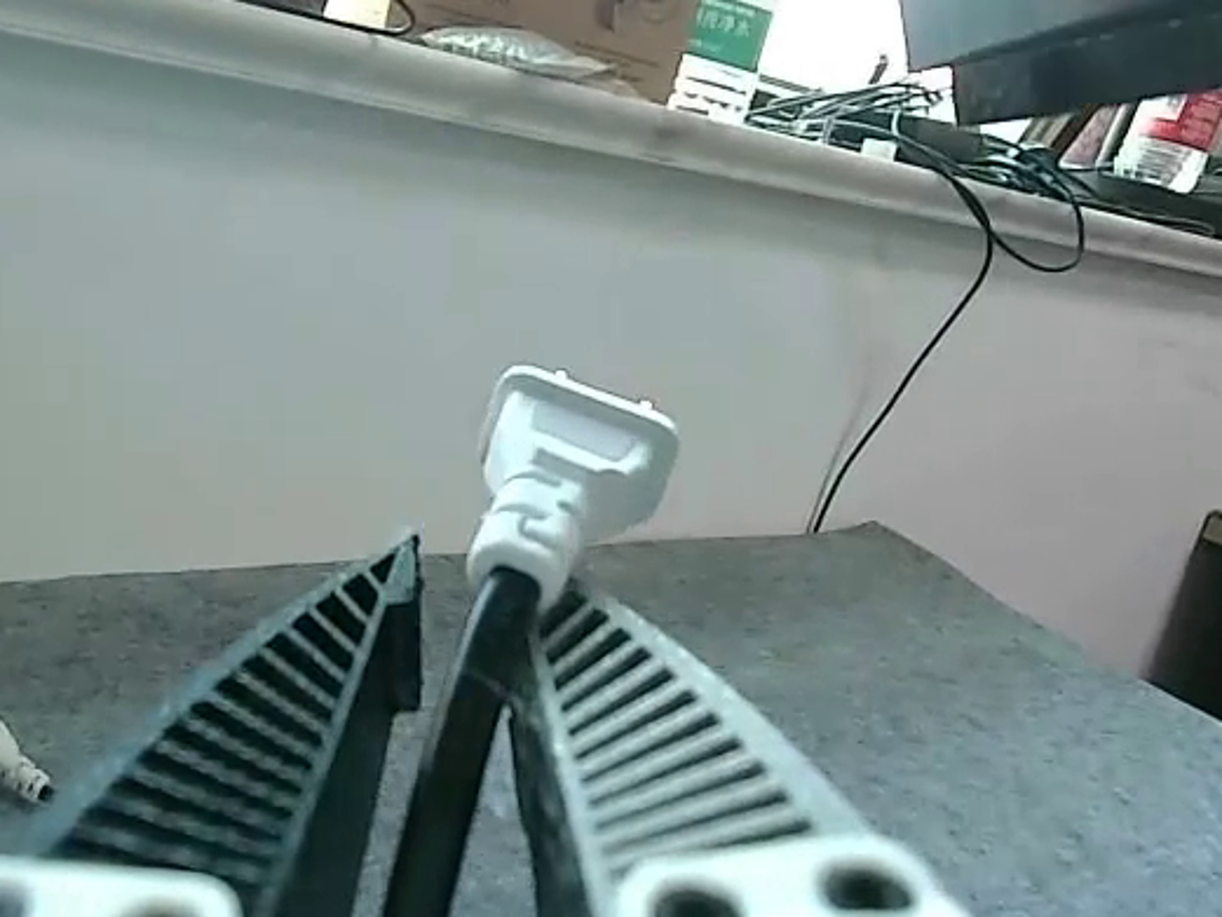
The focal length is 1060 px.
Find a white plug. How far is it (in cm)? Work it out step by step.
Pixel: (578, 460)
Endpoints: (483, 470), (652, 511)
Size in the image = √((652 − 483)² + (511 − 470)²) = 174 px
True size ≈ 2.1 cm
Distance from the camera = focal length × true size / size in the image = 1060 × 2.1 / 174 = 12.8 cm
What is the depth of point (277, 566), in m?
0.553
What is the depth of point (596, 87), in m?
0.479
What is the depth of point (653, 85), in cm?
50.2
